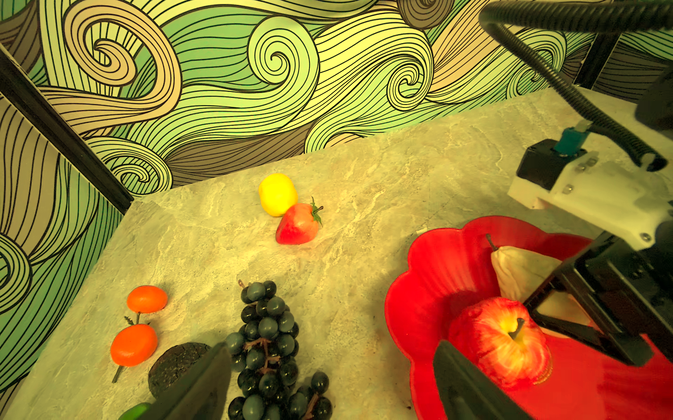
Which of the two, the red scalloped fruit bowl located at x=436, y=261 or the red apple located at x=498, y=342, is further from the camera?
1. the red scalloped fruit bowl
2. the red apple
1. the red scalloped fruit bowl
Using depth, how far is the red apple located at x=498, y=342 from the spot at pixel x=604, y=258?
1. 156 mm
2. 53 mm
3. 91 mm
3. 91 mm
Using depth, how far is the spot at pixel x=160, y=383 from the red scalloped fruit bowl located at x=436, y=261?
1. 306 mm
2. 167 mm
1. 306 mm
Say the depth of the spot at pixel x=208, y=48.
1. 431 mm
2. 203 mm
1. 431 mm
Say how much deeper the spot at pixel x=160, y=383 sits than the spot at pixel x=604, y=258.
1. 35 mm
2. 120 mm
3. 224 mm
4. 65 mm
4. 65 mm
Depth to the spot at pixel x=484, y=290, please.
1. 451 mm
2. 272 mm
2. 272 mm
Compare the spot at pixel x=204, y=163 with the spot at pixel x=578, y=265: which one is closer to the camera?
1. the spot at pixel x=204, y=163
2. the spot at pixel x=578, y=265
2. the spot at pixel x=578, y=265
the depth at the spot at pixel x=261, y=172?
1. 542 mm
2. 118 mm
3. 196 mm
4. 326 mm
1. 542 mm
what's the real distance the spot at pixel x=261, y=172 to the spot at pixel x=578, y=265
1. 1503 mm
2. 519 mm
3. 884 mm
2. 519 mm
